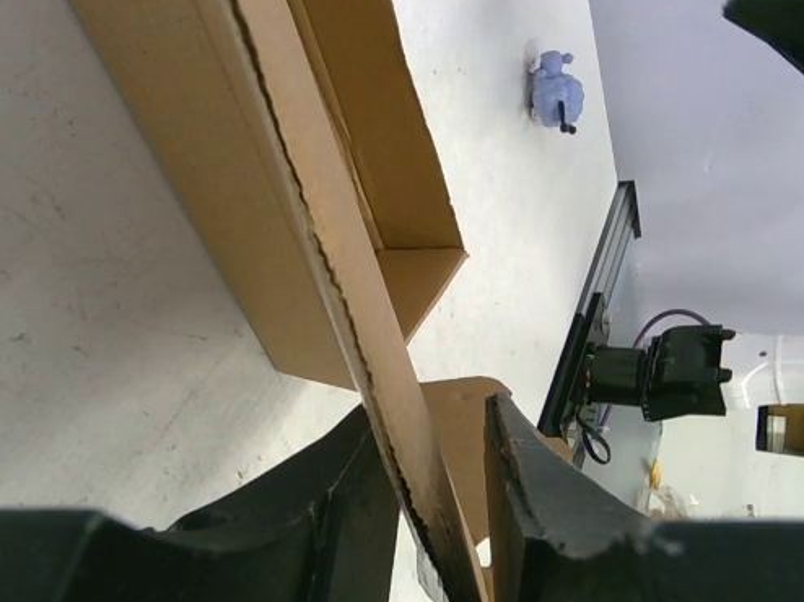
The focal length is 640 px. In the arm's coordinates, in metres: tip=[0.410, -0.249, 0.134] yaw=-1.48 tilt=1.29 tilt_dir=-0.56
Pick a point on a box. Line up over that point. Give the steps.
Box: pixel (155, 13)
Going straight down, the gripper lands at: (111, 377)
Error right in the picture ≈ -0.015 m, after correcting for the viewing angle (in raw pixels, the point is right of the landing spot)
Error up in the picture ≈ 0.102 m
Picture right, in the arm's axes = (cos(yaw), sin(yaw)) = (cos(-1.48), sin(-1.48)) = (0.091, -0.996)
Picture up, in the arm's axes = (-sin(yaw), cos(yaw)) = (0.996, 0.091)
Move = error right * picture right + error up * picture up = -0.015 * (0.091, -0.996) + 0.102 * (0.996, 0.091) = (0.100, 0.024) m
New position = tip + move = (0.410, -0.249) + (0.100, 0.024) = (0.510, -0.225) m
Distance to move = sqrt(0.100^2 + 0.024^2) = 0.103 m
Lined up before the move (within 0.02 m)? 0.103 >= 0.02, so no
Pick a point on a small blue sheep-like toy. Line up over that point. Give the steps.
Small blue sheep-like toy: pixel (557, 93)
Going straight down, the gripper lands at: (111, 377)
Error right in the picture ≈ 0.350 m
Error up in the picture ≈ 0.198 m
Picture right, in the arm's axes = (cos(yaw), sin(yaw)) = (cos(-1.48), sin(-1.48)) = (0.091, -0.996)
Picture up, in the arm's axes = (-sin(yaw), cos(yaw)) = (0.996, 0.091)
Move = error right * picture right + error up * picture up = 0.350 * (0.091, -0.996) + 0.198 * (0.996, 0.091) = (0.229, -0.331) m
New position = tip + move = (0.410, -0.249) + (0.229, -0.331) = (0.639, -0.580) m
Distance to move = sqrt(0.229^2 + (-0.331)^2) = 0.402 m
Lined up before the move (within 0.02 m)? 0.402 >= 0.02, so no
